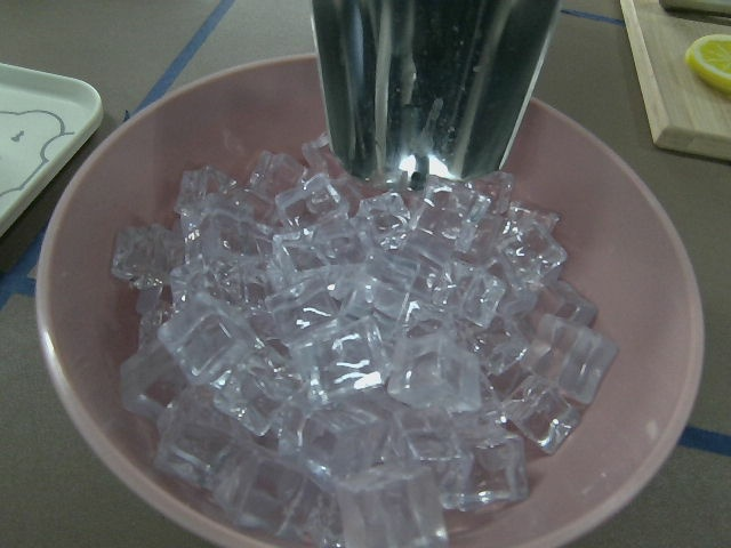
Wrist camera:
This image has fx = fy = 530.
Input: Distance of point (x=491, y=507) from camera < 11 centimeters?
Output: no
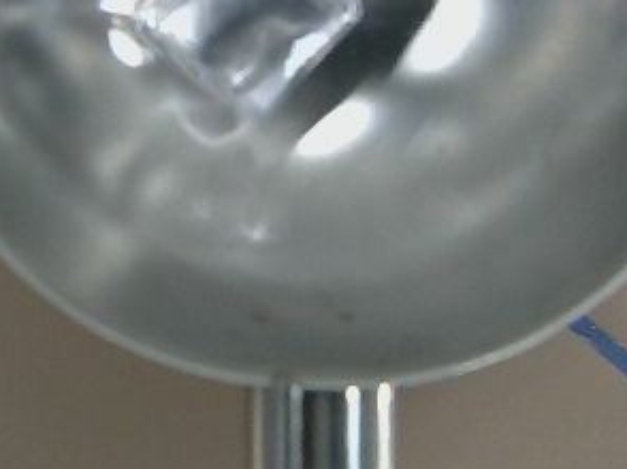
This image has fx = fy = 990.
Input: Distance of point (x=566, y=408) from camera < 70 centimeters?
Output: yes
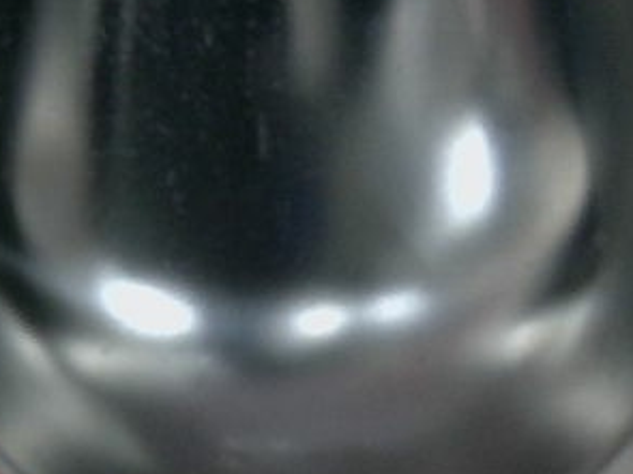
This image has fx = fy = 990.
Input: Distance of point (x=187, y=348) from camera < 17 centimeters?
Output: yes
